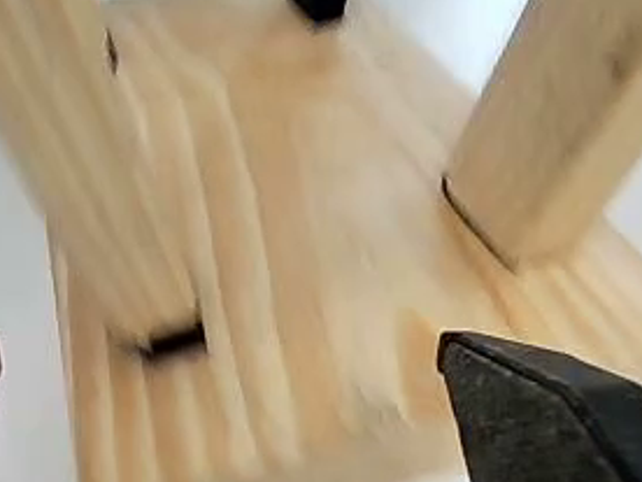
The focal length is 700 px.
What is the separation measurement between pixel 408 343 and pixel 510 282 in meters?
0.032

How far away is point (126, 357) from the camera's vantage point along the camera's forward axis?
0.156 metres

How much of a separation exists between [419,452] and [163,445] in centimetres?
5.6

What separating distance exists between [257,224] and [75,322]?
0.056 metres

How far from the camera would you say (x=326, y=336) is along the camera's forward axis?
164 mm

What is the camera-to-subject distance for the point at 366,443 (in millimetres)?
146

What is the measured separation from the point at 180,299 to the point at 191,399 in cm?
2.2

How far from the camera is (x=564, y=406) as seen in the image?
7.3 cm

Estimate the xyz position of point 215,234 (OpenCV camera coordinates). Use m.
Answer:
(-0.028, -0.002, 0.190)

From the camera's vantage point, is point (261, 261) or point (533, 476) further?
point (261, 261)

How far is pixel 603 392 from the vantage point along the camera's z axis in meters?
0.074

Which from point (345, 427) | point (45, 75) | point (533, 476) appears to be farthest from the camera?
point (345, 427)

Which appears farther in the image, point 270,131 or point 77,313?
point 270,131

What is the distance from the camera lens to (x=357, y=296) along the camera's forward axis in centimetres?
17.4

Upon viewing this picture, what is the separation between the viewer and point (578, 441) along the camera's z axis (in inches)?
2.75

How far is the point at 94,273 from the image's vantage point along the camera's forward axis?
0.135 metres

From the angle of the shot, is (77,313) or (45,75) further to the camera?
(77,313)

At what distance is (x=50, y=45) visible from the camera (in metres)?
0.104

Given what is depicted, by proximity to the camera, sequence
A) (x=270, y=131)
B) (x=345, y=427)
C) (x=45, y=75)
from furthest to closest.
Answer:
1. (x=270, y=131)
2. (x=345, y=427)
3. (x=45, y=75)

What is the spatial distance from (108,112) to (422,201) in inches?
4.15

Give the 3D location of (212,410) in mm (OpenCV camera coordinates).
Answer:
(-23, 36, 147)

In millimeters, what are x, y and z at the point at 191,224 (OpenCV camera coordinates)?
(-35, -5, 193)
